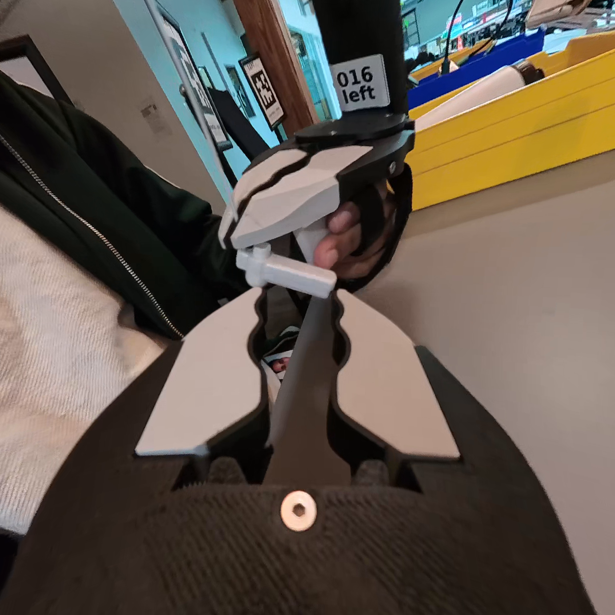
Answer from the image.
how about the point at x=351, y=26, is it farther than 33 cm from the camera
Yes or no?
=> no
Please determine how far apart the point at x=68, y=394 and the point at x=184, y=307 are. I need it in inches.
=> approximately 5.2 in
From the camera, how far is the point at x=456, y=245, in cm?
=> approximately 32.1 cm
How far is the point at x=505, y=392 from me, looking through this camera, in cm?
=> approximately 17.9 cm
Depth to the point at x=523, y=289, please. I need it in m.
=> approximately 0.236 m
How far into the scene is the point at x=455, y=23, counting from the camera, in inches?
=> approximately 185.4 in
